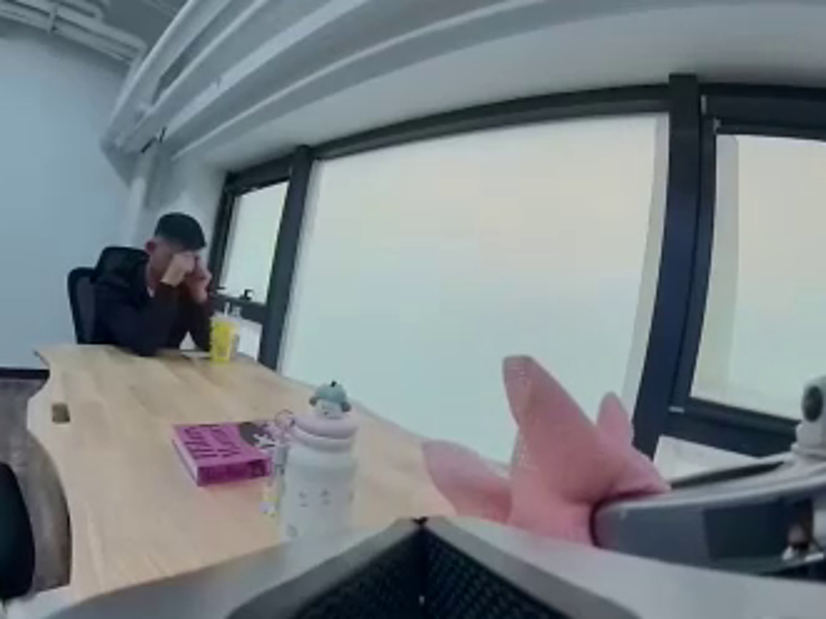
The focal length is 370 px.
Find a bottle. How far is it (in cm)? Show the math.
Pixel: (318, 465)
Endpoints: (284, 458), (354, 465)
Span in pixels = sqrt((354 - 284)^2 + (465 - 458)^2) = 70 px
Real span: about 7.0 cm
Depth = focal length * real span / span in pixels = 370 * 7.0 / 70 = 37.0 cm
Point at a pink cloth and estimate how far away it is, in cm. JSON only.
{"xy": [575, 465], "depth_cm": 14.8}
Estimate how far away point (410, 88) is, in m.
1.159
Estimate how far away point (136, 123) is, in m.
2.098
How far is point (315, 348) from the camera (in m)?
1.714
